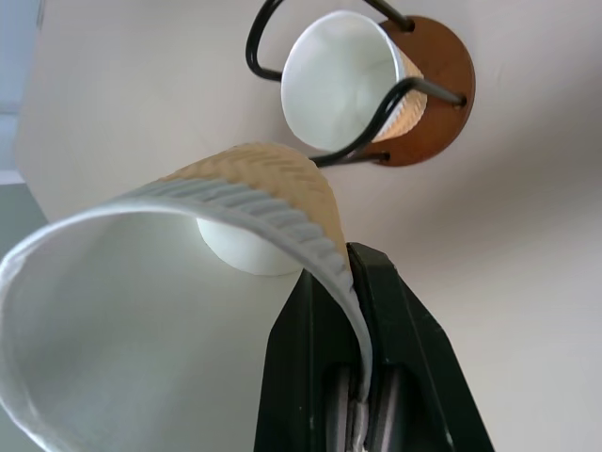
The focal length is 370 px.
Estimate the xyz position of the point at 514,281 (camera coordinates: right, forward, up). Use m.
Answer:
(0.152, 0.263, -0.038)

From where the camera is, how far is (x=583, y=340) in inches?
9.73

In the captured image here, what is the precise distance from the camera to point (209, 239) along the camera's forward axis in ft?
0.443

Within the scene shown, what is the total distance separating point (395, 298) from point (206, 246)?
0.286ft

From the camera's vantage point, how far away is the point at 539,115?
236 mm

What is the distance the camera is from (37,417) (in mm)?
68

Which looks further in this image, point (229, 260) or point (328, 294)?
point (229, 260)

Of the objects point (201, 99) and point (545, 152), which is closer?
point (545, 152)

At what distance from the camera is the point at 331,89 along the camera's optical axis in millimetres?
268

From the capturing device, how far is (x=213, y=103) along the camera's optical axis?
38.6 centimetres

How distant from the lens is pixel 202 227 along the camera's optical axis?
130 millimetres

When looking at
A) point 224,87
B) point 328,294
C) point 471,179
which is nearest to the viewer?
point 328,294

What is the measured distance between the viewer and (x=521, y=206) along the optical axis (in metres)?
0.251

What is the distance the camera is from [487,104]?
25.0cm

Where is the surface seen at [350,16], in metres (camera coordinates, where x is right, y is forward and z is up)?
(0.025, 0.188, 0.109)

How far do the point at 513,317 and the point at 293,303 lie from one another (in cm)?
25.8

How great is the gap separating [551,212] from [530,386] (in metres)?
0.131

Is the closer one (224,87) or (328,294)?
(328,294)

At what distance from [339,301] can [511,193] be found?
0.772 ft

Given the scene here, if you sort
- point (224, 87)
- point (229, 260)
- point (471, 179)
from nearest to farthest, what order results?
point (229, 260) < point (471, 179) < point (224, 87)

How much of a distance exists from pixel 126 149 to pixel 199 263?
16.66 inches

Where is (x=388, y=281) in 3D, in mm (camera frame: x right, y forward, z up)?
(16, 70, -10)

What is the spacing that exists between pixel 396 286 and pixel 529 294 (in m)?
0.241
